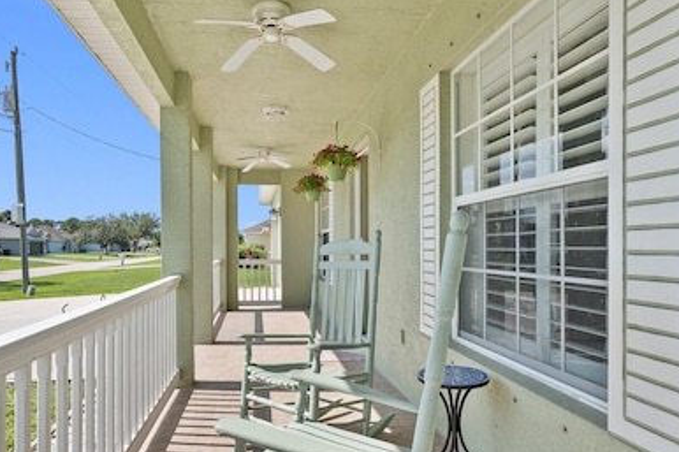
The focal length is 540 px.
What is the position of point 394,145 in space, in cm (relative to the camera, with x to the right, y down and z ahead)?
(42, -62, 425)

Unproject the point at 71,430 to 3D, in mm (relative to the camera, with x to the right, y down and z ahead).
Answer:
(-1022, 777, 1929)

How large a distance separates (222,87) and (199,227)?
1850mm

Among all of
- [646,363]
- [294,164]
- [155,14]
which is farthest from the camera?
[294,164]

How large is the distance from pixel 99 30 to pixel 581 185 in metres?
2.72

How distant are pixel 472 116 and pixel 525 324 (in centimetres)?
119

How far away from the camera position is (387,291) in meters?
4.32

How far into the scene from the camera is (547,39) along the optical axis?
7.56 ft

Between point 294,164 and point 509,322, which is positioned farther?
point 294,164

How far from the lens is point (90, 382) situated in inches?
82.4

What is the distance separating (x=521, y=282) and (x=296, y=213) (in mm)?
7057

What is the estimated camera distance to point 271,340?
3.17 m

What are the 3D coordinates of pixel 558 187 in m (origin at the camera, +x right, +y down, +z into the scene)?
(0.84, -0.14, 2.15)

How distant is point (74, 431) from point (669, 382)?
6.38ft

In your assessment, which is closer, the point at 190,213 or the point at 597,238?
the point at 597,238

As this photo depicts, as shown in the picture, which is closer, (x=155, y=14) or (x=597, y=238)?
(x=597, y=238)

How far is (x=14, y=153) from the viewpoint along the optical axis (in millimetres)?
4513

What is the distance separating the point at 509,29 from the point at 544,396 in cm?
160

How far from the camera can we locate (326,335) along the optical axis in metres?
3.17

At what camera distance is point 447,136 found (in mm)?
3187

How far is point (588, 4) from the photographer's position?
6.65 feet

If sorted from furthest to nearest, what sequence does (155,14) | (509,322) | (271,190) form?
1. (271,190)
2. (155,14)
3. (509,322)

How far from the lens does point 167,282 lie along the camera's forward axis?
365cm
